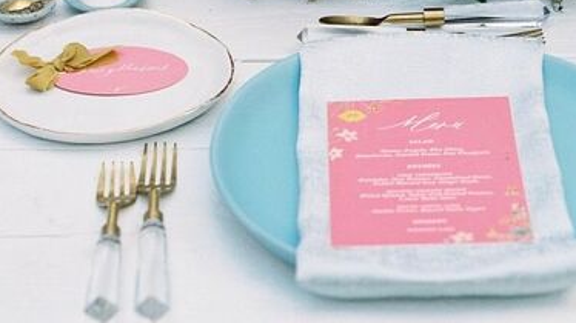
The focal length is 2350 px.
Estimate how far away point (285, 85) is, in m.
1.564
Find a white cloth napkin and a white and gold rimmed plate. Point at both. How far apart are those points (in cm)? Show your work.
White cloth napkin: at (435, 82), depth ~ 156.0 cm
White and gold rimmed plate: at (111, 108), depth ~ 154.9 cm
Difference across the image ~ 21.4 cm
Depth difference = 156.0 - 154.9 = 1.1 cm
Straight-line distance = sqrt(difference across the image**2 + depth difference**2) = sqrt(21.4**2 + 1.1**2) = 21.4 cm
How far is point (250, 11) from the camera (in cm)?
167.7
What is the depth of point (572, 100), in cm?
155.3
